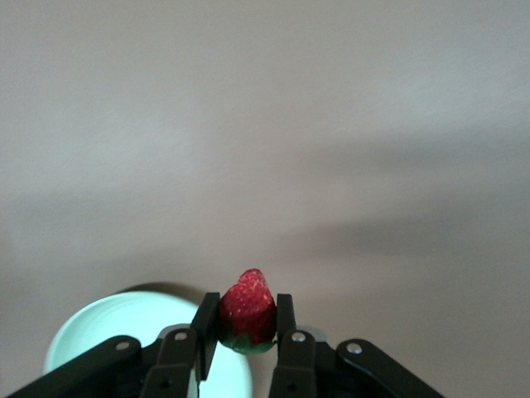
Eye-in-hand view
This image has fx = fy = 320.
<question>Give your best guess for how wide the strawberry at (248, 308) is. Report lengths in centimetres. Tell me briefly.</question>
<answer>To grasp the strawberry at (248, 308), the gripper must open about 2.7 centimetres.</answer>
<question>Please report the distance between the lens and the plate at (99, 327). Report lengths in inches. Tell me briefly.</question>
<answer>The plate at (99, 327) sits 12.6 inches from the camera.</answer>
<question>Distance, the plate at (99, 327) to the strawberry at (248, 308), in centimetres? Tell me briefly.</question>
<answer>Going straight from the plate at (99, 327) to the strawberry at (248, 308) covers 25.5 centimetres.</answer>
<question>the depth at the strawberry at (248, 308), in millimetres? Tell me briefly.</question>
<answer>In this image, the depth of the strawberry at (248, 308) is roughly 140 millimetres.</answer>
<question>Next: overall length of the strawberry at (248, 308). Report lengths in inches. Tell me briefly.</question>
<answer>The longest side of the strawberry at (248, 308) is approximately 1.5 inches.</answer>
